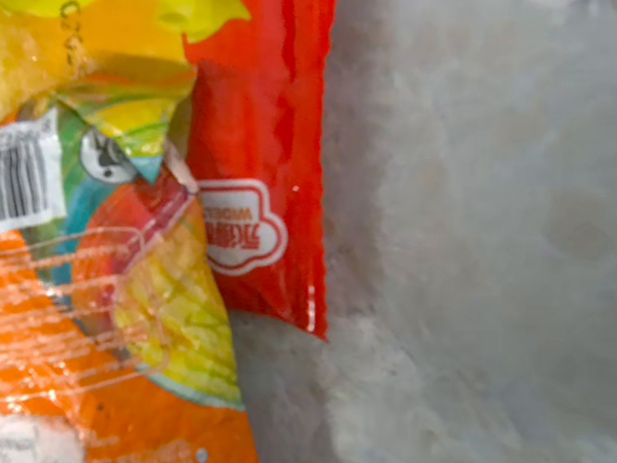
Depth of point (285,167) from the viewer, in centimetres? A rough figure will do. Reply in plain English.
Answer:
Point (285,167) has a depth from the camera of 9 centimetres.
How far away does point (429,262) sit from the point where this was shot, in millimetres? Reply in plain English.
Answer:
Point (429,262) has a depth from the camera of 91 millimetres.
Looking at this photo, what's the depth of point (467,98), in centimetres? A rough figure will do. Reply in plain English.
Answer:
Along the camera's viewing axis, point (467,98) is 9 centimetres out.
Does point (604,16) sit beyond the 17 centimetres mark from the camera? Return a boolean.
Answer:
False
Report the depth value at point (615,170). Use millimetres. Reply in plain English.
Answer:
From where the picture was taken, point (615,170) is about 82 millimetres away.
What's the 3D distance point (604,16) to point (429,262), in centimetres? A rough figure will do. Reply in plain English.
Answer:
Point (604,16) and point (429,262) sit about 4 centimetres from each other.
